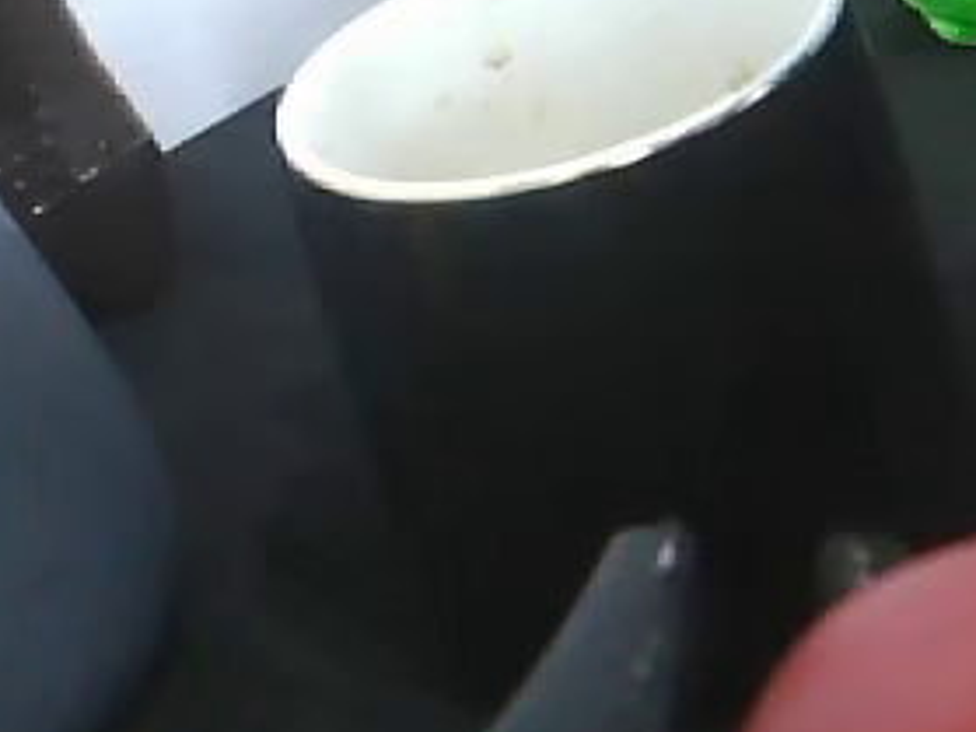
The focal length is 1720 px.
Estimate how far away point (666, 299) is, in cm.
20.3
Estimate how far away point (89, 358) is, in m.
0.25
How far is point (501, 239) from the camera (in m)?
0.20
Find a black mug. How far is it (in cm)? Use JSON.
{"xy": [599, 183], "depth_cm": 19.7}
